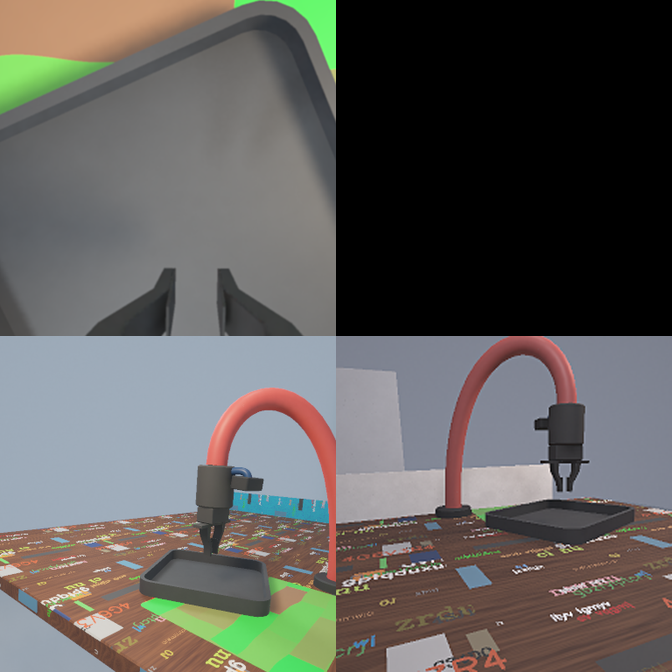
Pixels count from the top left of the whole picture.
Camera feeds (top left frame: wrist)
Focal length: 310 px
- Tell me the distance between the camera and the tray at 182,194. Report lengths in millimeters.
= 195
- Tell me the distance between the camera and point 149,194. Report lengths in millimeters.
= 198
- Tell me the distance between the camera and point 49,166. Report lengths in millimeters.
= 205
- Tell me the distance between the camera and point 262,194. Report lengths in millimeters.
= 189
